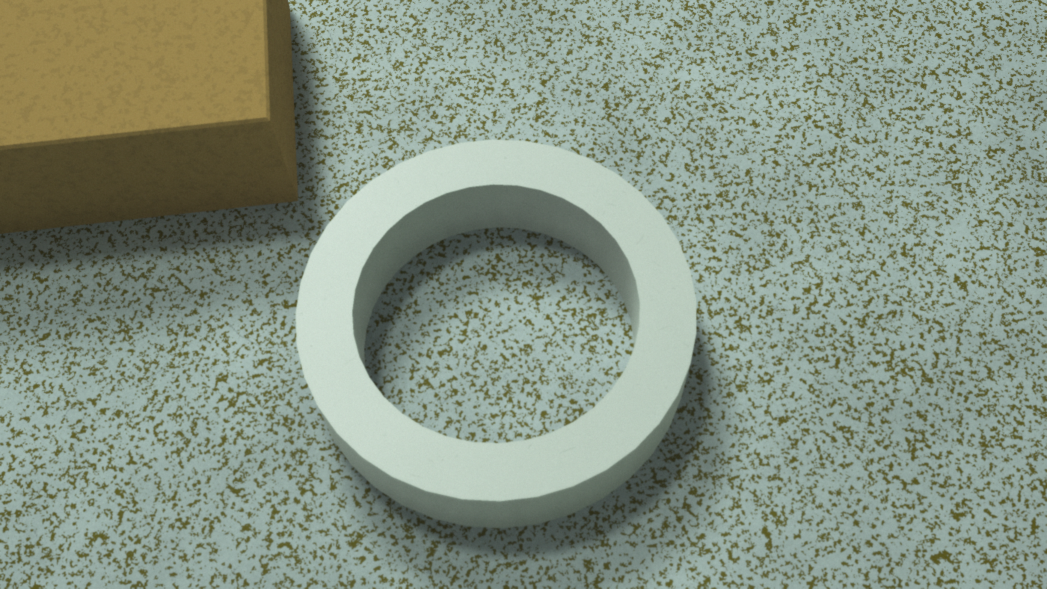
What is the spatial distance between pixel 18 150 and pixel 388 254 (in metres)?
0.102

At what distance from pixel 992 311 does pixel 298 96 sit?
0.218 m

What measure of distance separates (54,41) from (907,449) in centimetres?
26.0

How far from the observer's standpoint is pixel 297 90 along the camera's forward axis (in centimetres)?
38.3

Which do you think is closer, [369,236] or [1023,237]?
[369,236]

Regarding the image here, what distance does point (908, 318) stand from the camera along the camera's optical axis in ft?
1.130

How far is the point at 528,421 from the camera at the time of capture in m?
0.332

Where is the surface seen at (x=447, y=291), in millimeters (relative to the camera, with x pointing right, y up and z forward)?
(-22, 1, 351)

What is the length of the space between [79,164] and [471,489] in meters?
0.142

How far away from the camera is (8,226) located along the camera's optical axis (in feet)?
1.173

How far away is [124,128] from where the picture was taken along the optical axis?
32.6cm

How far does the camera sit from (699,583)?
1.023 ft

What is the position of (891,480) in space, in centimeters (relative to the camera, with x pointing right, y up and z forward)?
(9.8, -5.0, 32.3)

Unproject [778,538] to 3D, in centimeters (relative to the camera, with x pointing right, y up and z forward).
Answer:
(6.6, -6.4, 31.7)

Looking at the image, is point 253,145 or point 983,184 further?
point 983,184

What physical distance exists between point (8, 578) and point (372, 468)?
10.0 centimetres

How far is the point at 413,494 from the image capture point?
1.009ft

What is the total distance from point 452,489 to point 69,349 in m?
0.124

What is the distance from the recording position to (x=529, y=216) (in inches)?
13.85

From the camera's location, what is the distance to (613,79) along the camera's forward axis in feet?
1.258
